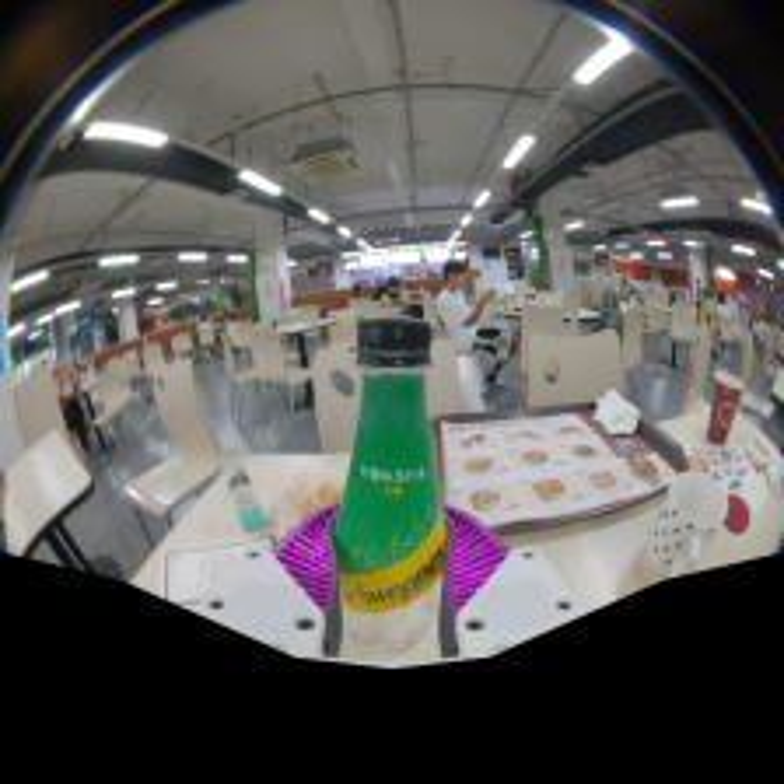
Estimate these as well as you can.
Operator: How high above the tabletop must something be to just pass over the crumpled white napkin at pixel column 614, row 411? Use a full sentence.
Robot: Measured up from the tabletop, the highest point of the crumpled white napkin at pixel column 614, row 411 is at 36 mm.
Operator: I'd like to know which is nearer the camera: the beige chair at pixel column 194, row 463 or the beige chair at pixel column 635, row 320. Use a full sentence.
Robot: From the camera's viewpoint, the closer of the beige chair at pixel column 194, row 463 and the beige chair at pixel column 635, row 320 is the beige chair at pixel column 194, row 463.
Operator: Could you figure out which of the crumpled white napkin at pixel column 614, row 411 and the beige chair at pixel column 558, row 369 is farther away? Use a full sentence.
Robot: Of the crumpled white napkin at pixel column 614, row 411 and the beige chair at pixel column 558, row 369, the one farther from the camera is the beige chair.
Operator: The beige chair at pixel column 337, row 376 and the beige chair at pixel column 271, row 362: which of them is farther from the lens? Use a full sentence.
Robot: Looking at the beige chair at pixel column 337, row 376 and the beige chair at pixel column 271, row 362, the one further back is the beige chair at pixel column 271, row 362.
